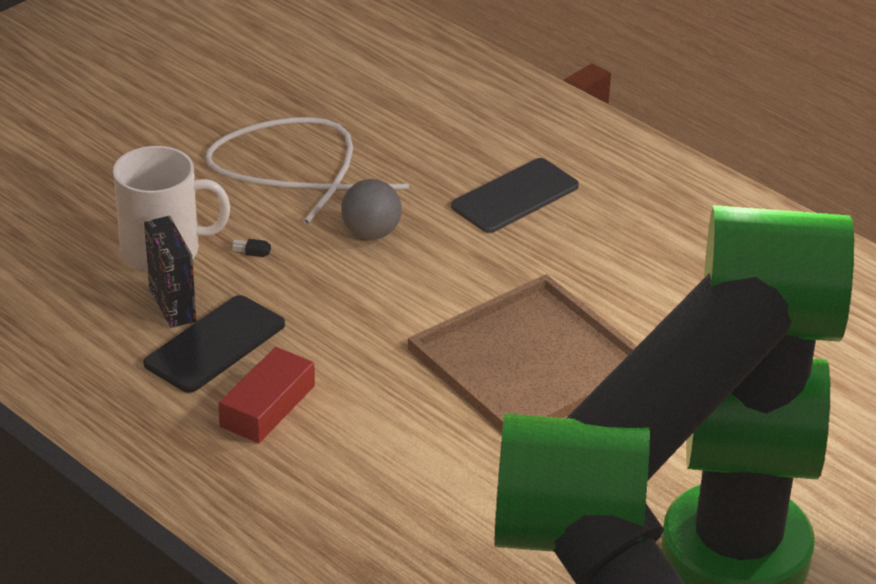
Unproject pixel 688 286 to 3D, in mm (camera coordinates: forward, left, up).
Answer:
(2358, -270, 6)

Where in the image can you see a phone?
(515, 195)

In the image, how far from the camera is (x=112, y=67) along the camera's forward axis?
105.06 inches

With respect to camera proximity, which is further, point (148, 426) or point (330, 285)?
point (330, 285)

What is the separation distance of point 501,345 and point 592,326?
0.102 m

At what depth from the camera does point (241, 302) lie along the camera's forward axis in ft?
7.565

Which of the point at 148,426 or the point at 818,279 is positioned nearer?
the point at 818,279

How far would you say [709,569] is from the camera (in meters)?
1.979

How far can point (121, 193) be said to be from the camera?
7.572ft

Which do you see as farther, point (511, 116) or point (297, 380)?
point (511, 116)

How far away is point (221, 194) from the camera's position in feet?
7.669

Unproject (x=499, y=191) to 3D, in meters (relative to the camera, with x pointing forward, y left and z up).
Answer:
(2.472, -0.070, 0.114)

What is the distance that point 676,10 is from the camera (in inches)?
176.69

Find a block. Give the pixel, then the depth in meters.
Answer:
[266, 394], 2.154 meters

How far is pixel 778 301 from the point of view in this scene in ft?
5.897

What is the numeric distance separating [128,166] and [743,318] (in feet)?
2.723

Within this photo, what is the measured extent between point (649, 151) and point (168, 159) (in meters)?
0.572

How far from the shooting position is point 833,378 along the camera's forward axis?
224.4 centimetres

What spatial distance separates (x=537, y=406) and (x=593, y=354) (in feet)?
0.335
